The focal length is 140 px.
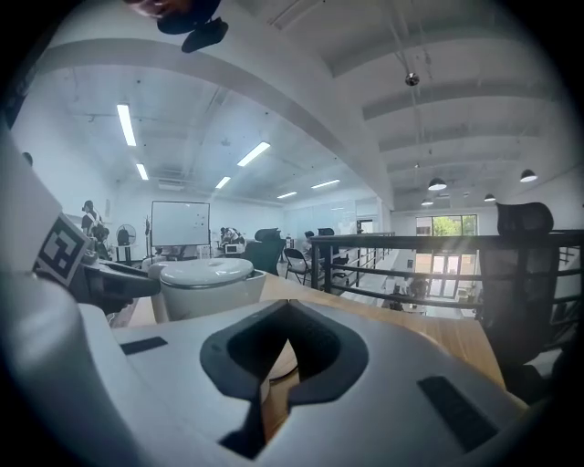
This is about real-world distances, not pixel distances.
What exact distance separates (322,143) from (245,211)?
229.36 inches

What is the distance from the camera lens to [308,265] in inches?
90.20

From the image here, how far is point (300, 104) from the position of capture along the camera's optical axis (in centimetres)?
96.1

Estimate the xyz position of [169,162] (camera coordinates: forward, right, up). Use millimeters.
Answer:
(3476, -4106, 2386)

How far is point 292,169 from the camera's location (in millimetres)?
5463

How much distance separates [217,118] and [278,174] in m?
3.75

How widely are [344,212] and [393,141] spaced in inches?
127.47

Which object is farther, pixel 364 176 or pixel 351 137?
pixel 364 176

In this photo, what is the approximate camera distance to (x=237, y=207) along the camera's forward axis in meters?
6.50

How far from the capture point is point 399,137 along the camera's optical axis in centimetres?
283.1

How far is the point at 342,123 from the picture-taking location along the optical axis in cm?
159.2

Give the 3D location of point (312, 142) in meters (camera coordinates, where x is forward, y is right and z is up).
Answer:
(3.685, 0.662, 2.714)

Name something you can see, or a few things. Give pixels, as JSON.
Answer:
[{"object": "kettle", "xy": [204, 283]}]

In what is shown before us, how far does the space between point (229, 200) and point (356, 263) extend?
6127 millimetres

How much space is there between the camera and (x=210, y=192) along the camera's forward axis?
222.71 inches

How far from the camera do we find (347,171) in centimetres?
525.6

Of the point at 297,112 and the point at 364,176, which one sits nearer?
the point at 297,112

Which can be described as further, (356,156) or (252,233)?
(252,233)
